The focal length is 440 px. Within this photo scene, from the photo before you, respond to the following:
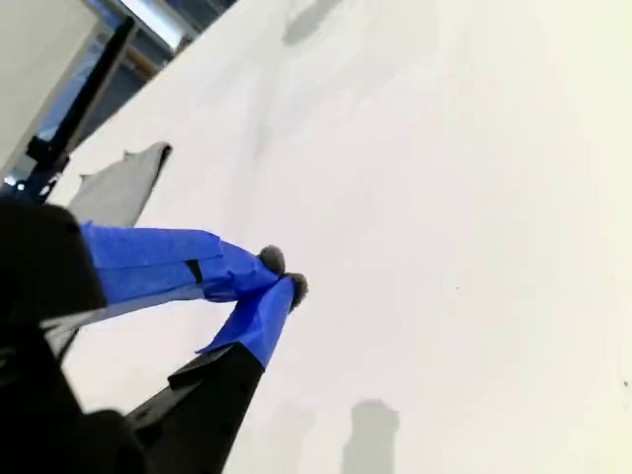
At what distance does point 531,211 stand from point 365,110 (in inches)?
5.22

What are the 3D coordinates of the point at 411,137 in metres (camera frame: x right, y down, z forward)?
(0.049, -0.052, 0.237)

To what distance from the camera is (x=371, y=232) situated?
0.733 ft

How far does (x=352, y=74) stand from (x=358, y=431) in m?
0.23

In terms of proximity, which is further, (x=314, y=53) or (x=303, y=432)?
(x=314, y=53)

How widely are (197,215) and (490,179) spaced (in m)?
0.23

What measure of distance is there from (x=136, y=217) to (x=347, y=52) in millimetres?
249

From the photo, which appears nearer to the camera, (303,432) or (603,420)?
(603,420)

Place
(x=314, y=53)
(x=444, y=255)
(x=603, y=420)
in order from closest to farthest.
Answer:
(x=603, y=420) < (x=444, y=255) < (x=314, y=53)

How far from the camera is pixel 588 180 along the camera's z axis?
166mm

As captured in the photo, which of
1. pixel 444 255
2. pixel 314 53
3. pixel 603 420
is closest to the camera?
pixel 603 420

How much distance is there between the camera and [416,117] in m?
0.24

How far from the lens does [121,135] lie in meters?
0.60

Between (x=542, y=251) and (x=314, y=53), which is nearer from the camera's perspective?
(x=542, y=251)

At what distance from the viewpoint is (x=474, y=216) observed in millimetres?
190

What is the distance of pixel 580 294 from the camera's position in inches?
5.90

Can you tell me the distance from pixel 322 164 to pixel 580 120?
0.14 meters

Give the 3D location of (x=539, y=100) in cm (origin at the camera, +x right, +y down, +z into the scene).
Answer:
(9.7, -6.0, 19.7)

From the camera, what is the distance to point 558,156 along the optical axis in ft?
0.58

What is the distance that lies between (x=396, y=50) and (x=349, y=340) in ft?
0.61

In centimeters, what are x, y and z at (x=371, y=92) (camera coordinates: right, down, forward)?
(3.3, -9.0, 28.0)

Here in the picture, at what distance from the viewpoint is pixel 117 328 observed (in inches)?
13.71

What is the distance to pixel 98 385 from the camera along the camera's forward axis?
0.33 metres
